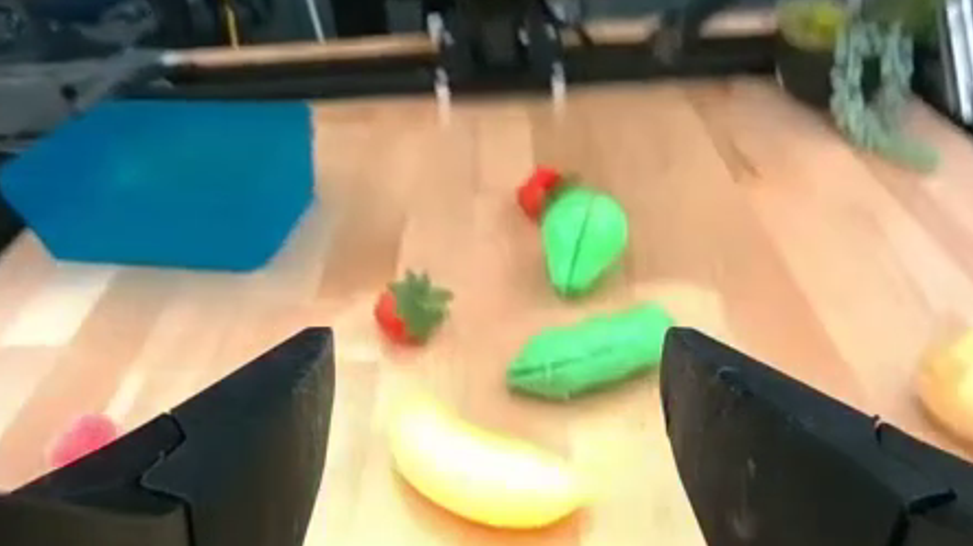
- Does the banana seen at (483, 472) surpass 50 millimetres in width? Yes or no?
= no
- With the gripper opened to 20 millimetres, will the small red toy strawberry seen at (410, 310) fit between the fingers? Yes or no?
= no
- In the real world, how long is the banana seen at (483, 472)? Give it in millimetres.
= 83
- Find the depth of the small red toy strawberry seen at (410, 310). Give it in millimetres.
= 377
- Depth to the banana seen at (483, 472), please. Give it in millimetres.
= 281
